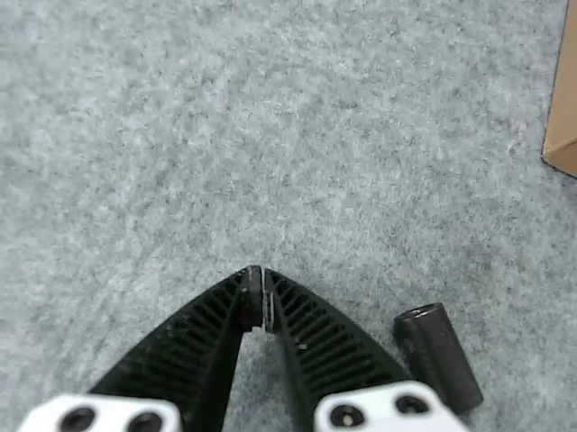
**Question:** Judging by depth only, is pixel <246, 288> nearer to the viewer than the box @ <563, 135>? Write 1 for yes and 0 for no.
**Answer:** 1

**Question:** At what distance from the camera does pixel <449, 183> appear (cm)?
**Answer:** 16.3

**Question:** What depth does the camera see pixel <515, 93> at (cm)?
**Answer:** 17.5

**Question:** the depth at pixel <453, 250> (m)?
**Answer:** 0.156

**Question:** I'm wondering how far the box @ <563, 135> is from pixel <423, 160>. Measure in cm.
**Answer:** 5.3

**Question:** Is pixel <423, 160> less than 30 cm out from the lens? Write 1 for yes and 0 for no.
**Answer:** 1

